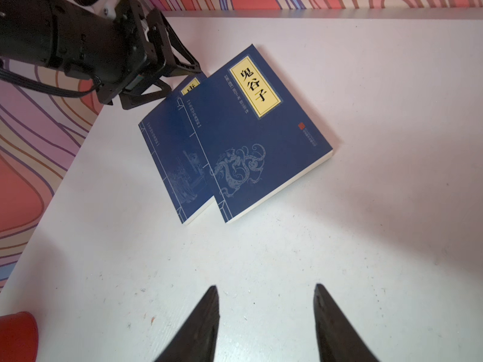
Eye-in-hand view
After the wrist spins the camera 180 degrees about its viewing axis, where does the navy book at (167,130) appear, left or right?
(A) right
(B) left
A
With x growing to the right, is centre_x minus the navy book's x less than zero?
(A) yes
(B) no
B
